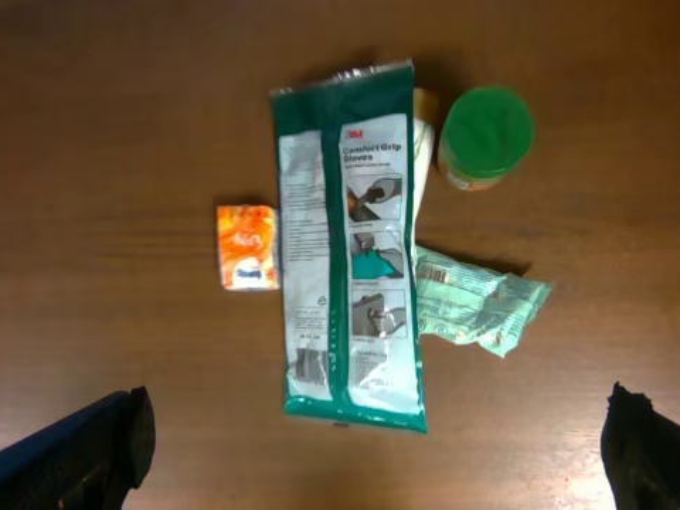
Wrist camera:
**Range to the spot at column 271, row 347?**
around 0.438 m

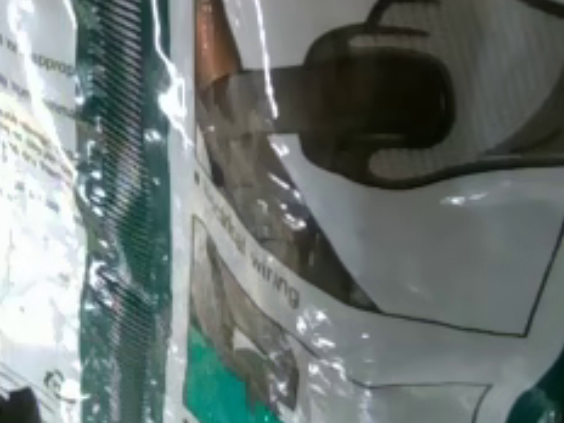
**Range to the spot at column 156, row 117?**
around 0.108 m

